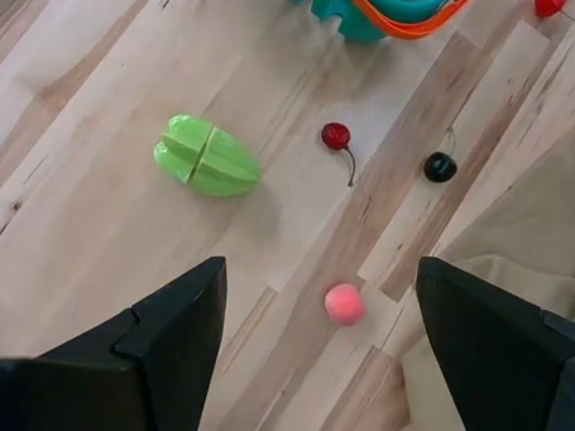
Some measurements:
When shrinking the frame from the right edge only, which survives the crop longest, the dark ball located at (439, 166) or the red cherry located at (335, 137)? the red cherry
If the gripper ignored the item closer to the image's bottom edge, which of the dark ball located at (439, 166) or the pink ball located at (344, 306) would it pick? the dark ball
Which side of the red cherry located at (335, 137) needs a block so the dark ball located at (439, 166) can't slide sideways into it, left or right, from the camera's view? right
